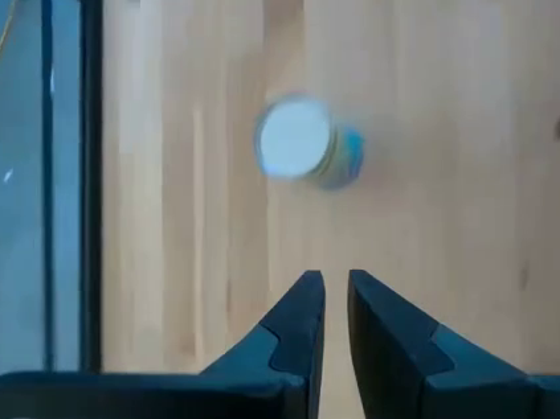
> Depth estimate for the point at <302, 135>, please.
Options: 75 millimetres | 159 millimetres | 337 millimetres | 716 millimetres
337 millimetres
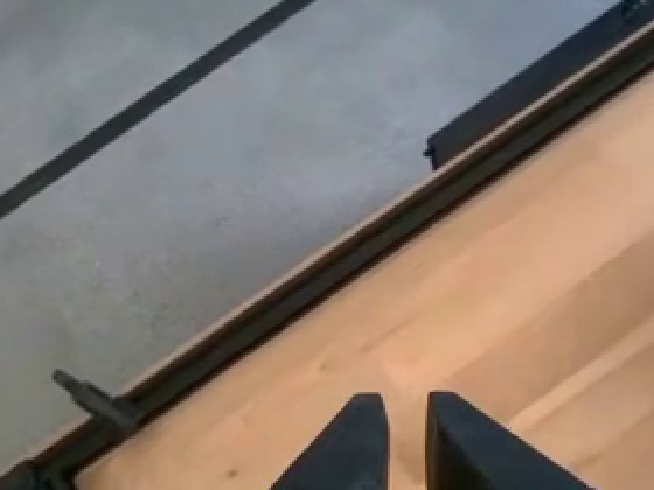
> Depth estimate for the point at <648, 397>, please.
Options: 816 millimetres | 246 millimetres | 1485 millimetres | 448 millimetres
448 millimetres
